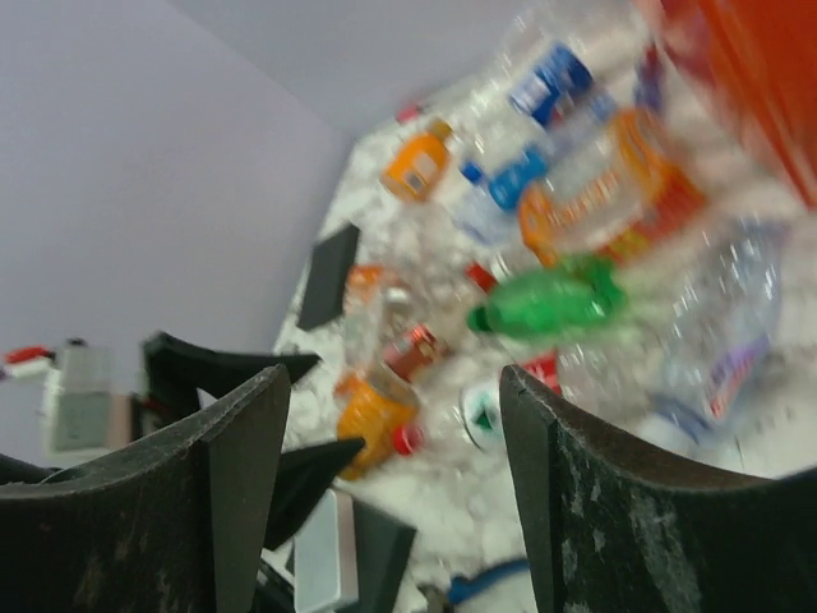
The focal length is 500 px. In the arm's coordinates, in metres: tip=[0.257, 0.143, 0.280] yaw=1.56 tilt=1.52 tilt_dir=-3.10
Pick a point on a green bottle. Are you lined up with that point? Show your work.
Green bottle: pixel (543, 300)
Spot straight below the gripper: (718, 525)
Gap right in the image: about -0.059 m
Gap up in the image: about 0.176 m
Image right, in the arm's axes = (cos(yaw), sin(yaw)) = (cos(1.56), sin(1.56)) = (0.011, 1.000)
Image up, in the arm's axes = (-sin(yaw), cos(yaw)) = (-1.000, 0.011)
Move = gap right * image right + gap up * image up = -0.059 * (0.011, 1.000) + 0.176 * (-1.000, 0.011) = (-0.177, -0.057) m
Target = tip + move = (0.257, 0.143) + (-0.177, -0.057) = (0.080, 0.086) m
Length of the move = sqrt((-0.177)^2 + (-0.057)^2) = 0.186 m
Lined up (within 0.02 m)? 0.186 >= 0.02, so no
